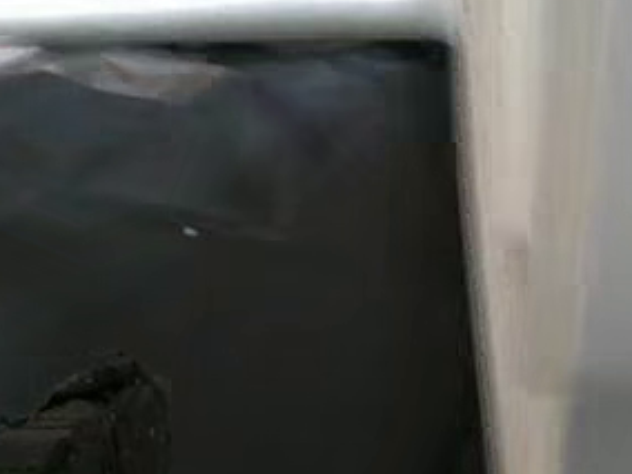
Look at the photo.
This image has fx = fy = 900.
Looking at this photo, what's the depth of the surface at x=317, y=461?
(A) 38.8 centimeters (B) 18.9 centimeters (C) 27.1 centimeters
(C) 27.1 centimeters
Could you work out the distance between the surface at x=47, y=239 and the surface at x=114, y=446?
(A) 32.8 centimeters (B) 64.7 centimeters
(A) 32.8 centimeters
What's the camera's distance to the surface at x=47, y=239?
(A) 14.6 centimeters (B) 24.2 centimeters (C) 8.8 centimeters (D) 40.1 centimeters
(D) 40.1 centimeters
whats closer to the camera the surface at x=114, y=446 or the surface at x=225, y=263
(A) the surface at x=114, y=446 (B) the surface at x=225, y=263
(A) the surface at x=114, y=446
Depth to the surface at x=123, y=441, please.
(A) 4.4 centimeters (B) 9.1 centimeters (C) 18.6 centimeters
(B) 9.1 centimeters
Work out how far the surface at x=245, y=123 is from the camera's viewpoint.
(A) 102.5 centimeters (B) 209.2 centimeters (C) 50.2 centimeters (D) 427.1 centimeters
(C) 50.2 centimeters
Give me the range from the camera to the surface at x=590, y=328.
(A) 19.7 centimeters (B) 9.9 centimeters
(B) 9.9 centimeters
